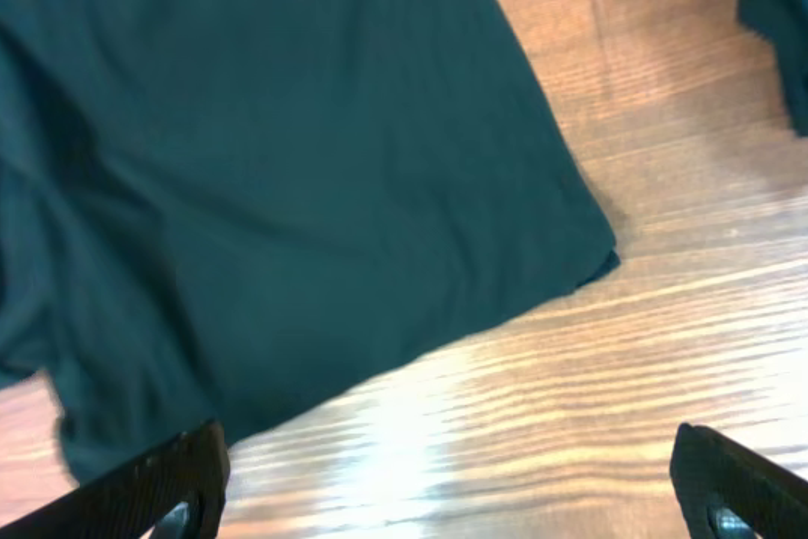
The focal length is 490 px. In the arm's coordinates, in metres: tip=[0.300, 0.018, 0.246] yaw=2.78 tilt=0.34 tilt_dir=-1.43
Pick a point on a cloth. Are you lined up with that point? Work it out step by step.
Cloth: pixel (292, 200)
Spot straight below the gripper: (523, 270)
Gap right in the picture ≈ -0.173 m
Gap up in the picture ≈ 0.047 m
Picture right, in the arm's axes = (cos(yaw), sin(yaw)) = (cos(2.78), sin(2.78)) = (-0.935, 0.354)
Picture up, in the arm's axes = (-sin(yaw), cos(yaw)) = (-0.354, -0.935)
Move = gap right * picture right + gap up * picture up = -0.173 * (-0.935, 0.354) + 0.047 * (-0.354, -0.935) = (0.145, -0.105) m
Target = tip + move = (0.300, 0.018) + (0.145, -0.105) = (0.445, -0.087) m
Distance to move = sqrt(0.145^2 + (-0.105)^2) = 0.179 m
Lined up (within 0.02 m)? 0.179 >= 0.02, so no
